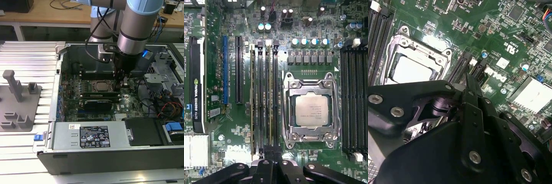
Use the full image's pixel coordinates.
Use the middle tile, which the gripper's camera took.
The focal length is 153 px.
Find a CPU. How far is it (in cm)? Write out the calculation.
Position in the image: (312, 111)
Edges: (311, 92), (311, 128)
Apparent size = 128 - 92 = 36 px
Real size ≈ 4.7 cm
Depth = focal length × real size / apparent size = 153 × 4.7 / 36 = 20.0 cm
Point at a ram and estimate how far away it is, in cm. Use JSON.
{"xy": [268, 100], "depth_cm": 20.6}
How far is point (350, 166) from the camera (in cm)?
20.7
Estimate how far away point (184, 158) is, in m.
0.194
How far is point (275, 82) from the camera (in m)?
0.207
